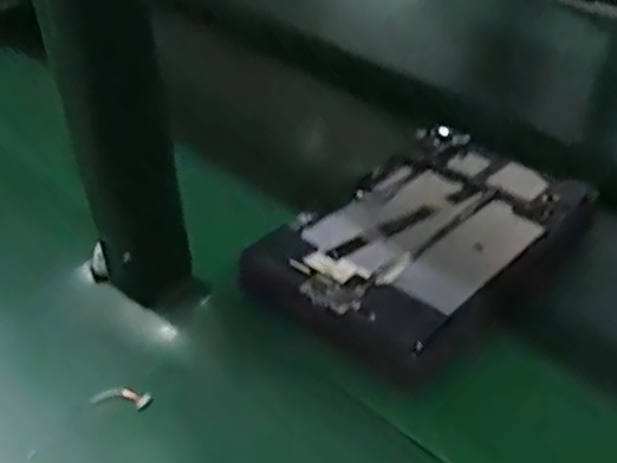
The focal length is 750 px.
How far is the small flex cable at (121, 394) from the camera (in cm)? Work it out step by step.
Edge pixels: (96, 393), (151, 402)
Physical size ≈ 3.3 cm
Apparent size = √((151 - 96)² + (402 - 393)²) = 56 px
Depth = focal length × physical size / apparent size = 750 × 3.3 / 56 = 44.2 cm
